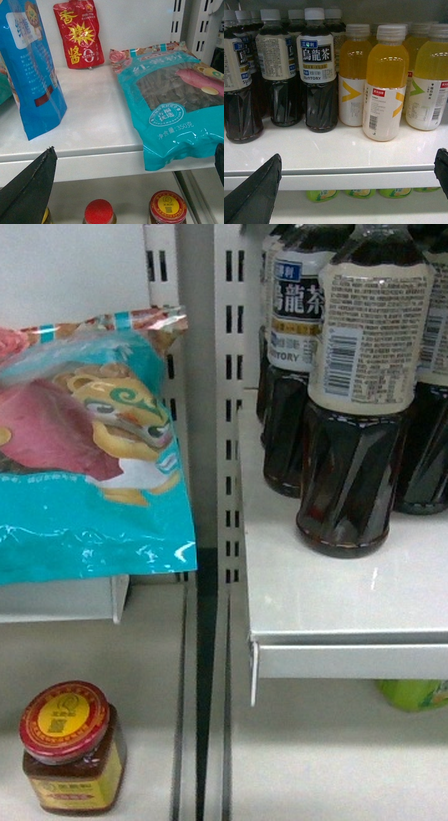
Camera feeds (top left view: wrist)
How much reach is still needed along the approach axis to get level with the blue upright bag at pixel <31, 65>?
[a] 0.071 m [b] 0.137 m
b
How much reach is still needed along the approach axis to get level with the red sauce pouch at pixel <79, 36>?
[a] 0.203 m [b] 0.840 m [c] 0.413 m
c
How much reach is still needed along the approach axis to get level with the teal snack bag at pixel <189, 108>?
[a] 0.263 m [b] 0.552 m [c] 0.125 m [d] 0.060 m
c
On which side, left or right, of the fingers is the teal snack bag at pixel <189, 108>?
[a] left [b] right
b
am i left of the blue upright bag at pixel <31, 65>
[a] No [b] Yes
a
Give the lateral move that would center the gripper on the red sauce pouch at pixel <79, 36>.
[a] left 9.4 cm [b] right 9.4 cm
a
